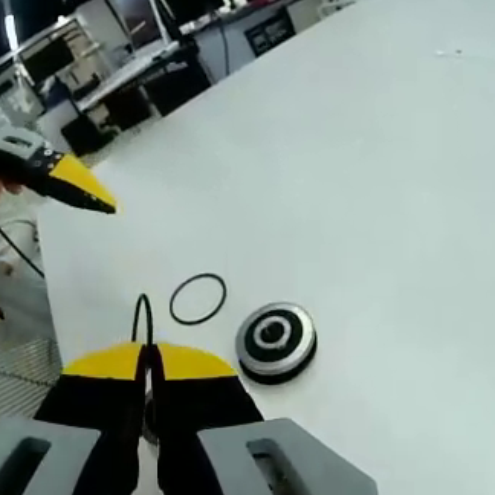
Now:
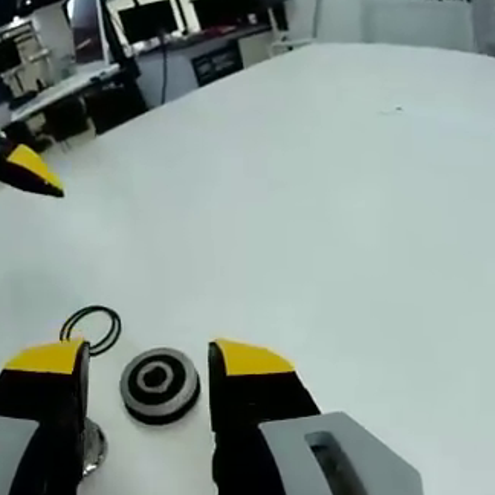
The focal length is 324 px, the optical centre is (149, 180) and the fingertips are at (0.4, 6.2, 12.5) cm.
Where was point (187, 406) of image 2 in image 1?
[306, 361]
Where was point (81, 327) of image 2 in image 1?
[185, 296]
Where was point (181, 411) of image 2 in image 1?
[299, 367]
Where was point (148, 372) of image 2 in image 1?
[265, 327]
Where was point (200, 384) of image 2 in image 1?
[316, 336]
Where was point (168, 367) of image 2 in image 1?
[286, 321]
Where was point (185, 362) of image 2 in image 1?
[302, 316]
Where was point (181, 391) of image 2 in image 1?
[299, 346]
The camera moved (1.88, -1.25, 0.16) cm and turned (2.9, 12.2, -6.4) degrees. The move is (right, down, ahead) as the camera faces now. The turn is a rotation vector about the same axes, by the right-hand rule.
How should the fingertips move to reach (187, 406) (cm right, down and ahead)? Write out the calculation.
In image 1: (306, 361)
Lens distortion: too large to triangulate
Depth by eye ~ 13.4 cm
Right of the camera ~ 1.9 cm
Down from the camera ~ 11.4 cm
From the fingertips = (right, down, depth) - fingertips = (1.9, 11.4, 13.4) - (0.4, 6.2, 12.5) = (1.5, 5.2, 0.9) cm
Between the fingers? no
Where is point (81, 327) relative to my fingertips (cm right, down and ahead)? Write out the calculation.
In image 1: (185, 296)
Lens distortion: too large to triangulate
Depth by eye ~ 21.8 cm
Right of the camera ~ -5.0 cm
Down from the camera ~ 10.8 cm
From the fingertips = (right, down, depth) - fingertips = (-5.0, 10.8, 21.8) - (0.4, 6.2, 12.5) = (-5.4, 4.6, 9.3) cm
Between the fingers? no
